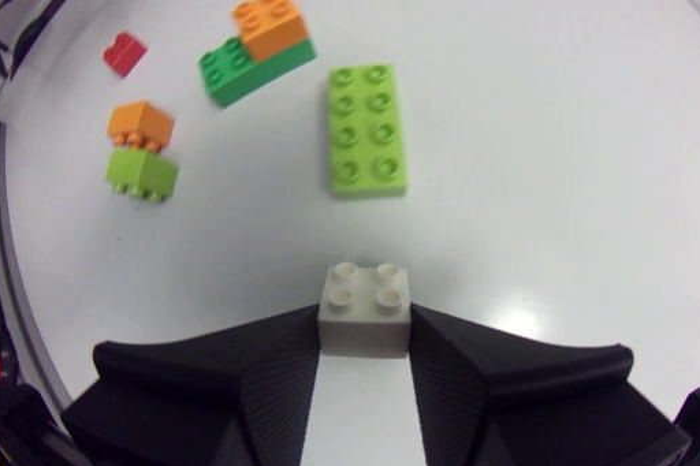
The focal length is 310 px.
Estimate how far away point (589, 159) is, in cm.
13.9
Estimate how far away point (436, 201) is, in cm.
14.2
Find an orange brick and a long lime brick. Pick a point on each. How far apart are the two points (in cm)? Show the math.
Orange brick: at (268, 21), depth ≈ 12.0 cm
Long lime brick: at (369, 171), depth ≈ 12.6 cm
Difference across the image ≈ 9.1 cm
Depth difference = 12.6 − 12.0 = 0.6 cm
Total distance = √(difference across the image² + depth difference²) = √(9.1² + 0.6²) = 9.1 cm
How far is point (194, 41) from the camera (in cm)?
16.7
